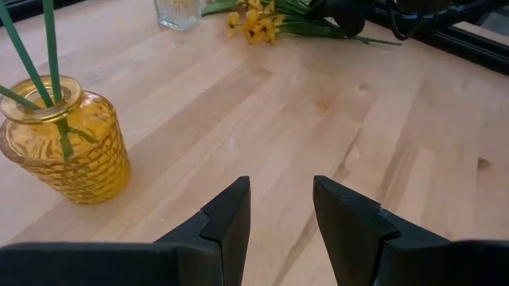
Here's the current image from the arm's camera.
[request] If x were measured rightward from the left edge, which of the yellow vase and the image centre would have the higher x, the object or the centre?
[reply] the centre
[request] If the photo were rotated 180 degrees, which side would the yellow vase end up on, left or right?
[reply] right
